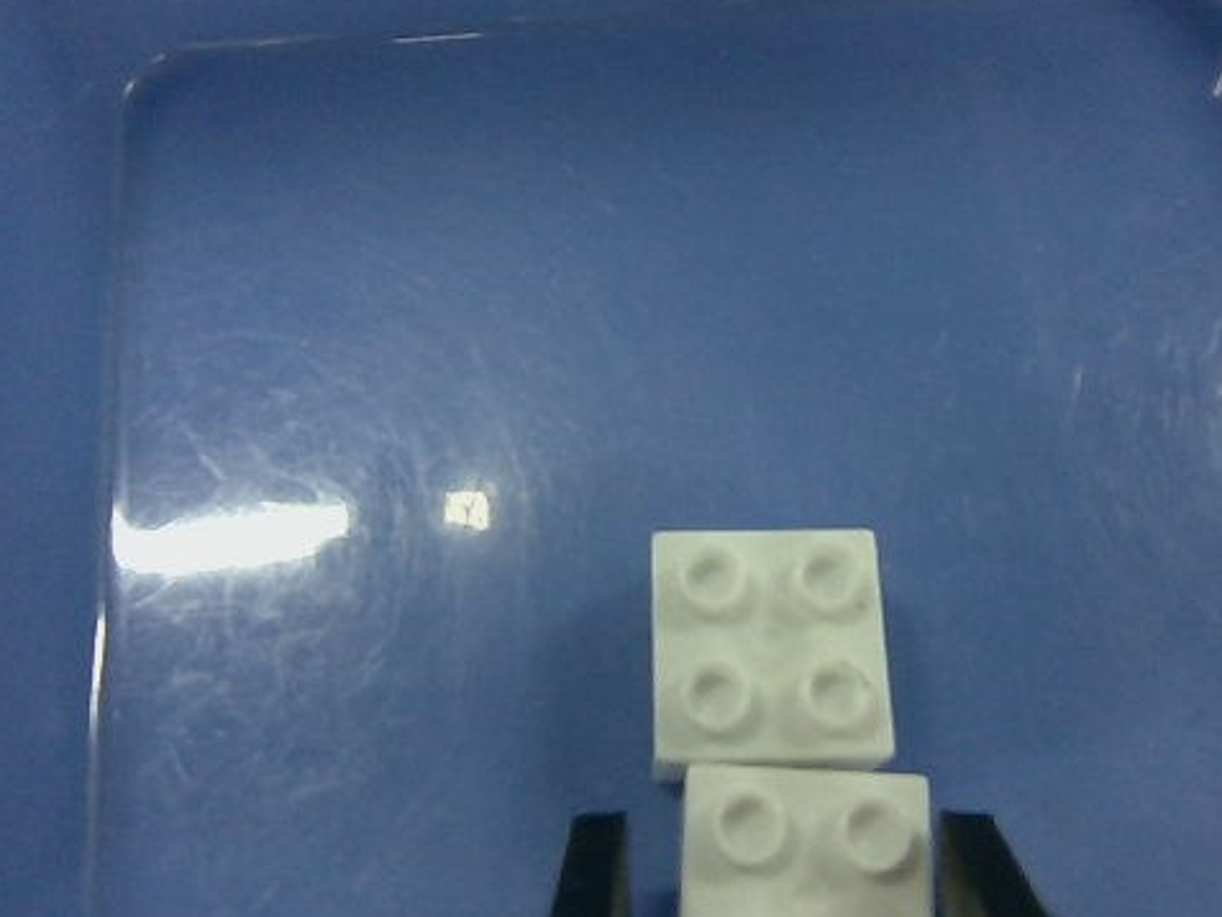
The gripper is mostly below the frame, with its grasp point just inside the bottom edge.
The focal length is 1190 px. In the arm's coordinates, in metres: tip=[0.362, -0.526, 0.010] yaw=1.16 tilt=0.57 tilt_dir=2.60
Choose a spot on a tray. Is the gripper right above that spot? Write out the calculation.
Tray: at (508, 303)
Spot straight below the gripper: (782, 885)
Offset right in the image ≈ -0.042 m
Offset up in the image ≈ 0.096 m
Image right, in the arm's axes = (cos(yaw), sin(yaw)) = (cos(1.16), sin(1.16)) = (0.399, 0.917)
Image up, in the arm's axes = (-sin(yaw), cos(yaw)) = (-0.917, 0.399)
Move = offset right × image right + offset up × image up = -0.042 × (0.399, 0.917) + 0.096 × (-0.917, 0.399) = (-0.105, 0.000) m
New position = tip + move = (0.362, -0.526) + (-0.105, 0.000) = (0.257, -0.526) m
Length of the move = √((-0.105)² + 0.000²) = 0.105 m
Lined up (within 0.02 m)? 0.105 ≥ 0.02, so no
